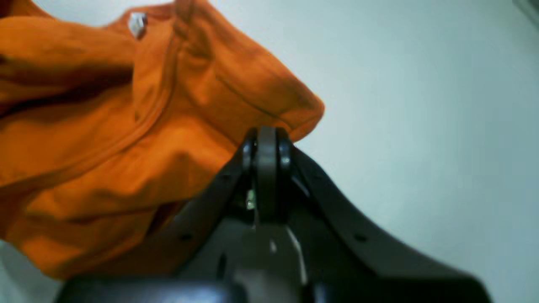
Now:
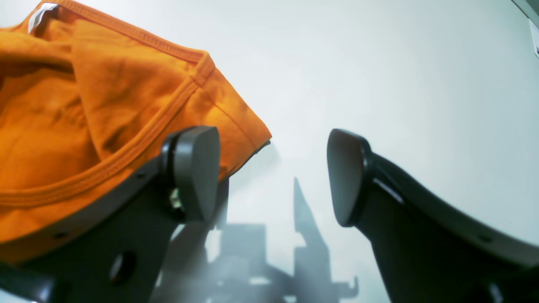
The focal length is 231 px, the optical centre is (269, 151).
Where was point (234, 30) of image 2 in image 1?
[302, 57]
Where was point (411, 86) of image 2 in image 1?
[470, 134]
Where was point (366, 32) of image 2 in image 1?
[429, 74]
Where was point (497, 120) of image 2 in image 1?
out of view
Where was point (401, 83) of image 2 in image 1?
[460, 129]
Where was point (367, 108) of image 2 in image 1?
[421, 150]
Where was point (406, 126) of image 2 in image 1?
[460, 174]
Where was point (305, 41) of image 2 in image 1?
[367, 76]
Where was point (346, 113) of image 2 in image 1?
[398, 152]
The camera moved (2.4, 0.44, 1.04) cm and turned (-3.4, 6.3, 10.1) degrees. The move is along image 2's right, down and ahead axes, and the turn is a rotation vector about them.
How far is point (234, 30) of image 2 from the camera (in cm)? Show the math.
Match in image 1: (302, 57)
Lens distortion: small
Corrected for the turn = (302, 57) rotated by (3.4, -6.3, -10.1) degrees = (259, 39)
Shift in x = 259 − 234 = 25 px
Pixels from centre = 259 − 269 = -10 px
Depth = (focal length × move right − pixels from centre × move ahead) / shift = (231 × 2.4 − (-10) × 1.04) / 25 = (554.4 − (-10.4)) / 25 = 564.8 / 25 = 22.6 cm
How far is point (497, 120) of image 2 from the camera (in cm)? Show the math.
Match in image 1: out of view, so can't triangulate
Depth by eye ≈ 33.1 cm
